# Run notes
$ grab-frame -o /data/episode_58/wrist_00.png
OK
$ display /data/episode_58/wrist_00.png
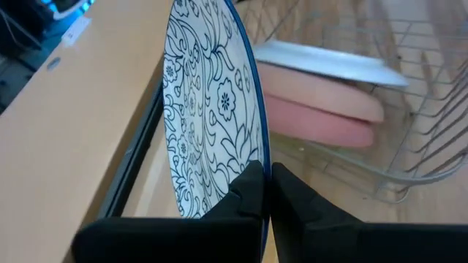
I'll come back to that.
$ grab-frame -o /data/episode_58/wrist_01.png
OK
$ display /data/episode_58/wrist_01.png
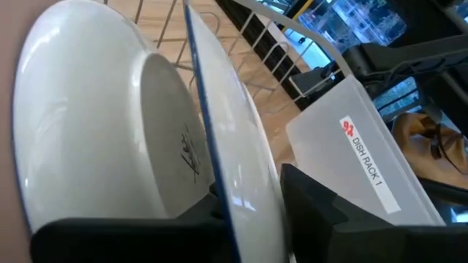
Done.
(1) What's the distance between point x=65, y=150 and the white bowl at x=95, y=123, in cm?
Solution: 1.2 centimetres.
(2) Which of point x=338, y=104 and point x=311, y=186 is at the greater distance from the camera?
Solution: Point x=338, y=104.
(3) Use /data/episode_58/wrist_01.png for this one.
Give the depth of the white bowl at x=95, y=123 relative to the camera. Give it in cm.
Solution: 8.1 centimetres.
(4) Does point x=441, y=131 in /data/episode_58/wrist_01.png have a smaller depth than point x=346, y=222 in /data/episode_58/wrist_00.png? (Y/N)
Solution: N.
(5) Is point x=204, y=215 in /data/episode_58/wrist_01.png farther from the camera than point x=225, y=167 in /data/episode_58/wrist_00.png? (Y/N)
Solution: N.
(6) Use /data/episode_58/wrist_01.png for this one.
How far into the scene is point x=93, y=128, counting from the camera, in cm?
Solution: 8.1 centimetres.
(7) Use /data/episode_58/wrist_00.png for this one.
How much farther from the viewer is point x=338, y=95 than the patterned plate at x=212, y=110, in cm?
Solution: 5.6 centimetres.
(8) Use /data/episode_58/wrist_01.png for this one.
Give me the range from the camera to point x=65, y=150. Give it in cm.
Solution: 7.5 centimetres.
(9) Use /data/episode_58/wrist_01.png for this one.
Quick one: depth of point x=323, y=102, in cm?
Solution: 29.5 centimetres.
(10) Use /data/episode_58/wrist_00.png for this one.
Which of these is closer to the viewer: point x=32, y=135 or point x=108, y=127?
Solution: Point x=108, y=127.
